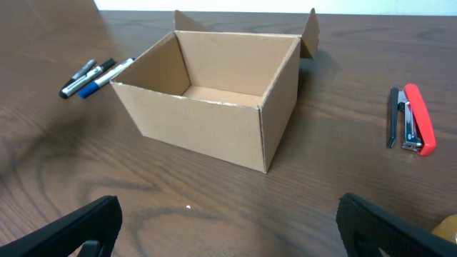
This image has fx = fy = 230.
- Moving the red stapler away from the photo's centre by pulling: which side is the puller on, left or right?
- right
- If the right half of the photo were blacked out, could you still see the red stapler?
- no
